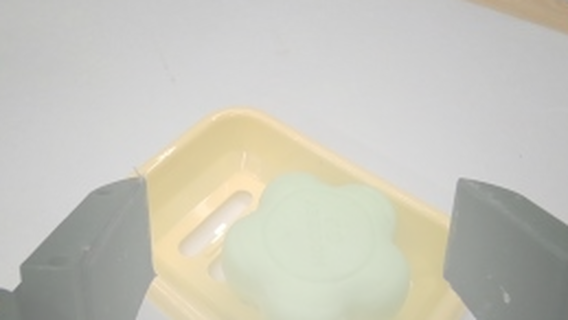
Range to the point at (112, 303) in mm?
76 mm.
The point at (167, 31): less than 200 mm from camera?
Nope.
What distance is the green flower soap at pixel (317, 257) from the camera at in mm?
155 mm.
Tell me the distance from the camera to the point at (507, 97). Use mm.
276 mm.
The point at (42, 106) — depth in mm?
272 mm.
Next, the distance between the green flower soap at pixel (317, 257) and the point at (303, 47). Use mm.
185 mm.
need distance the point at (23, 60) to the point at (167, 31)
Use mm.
94 mm.
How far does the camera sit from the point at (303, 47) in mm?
309 mm.
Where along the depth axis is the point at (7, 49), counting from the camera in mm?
309 mm.
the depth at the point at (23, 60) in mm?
301 mm.
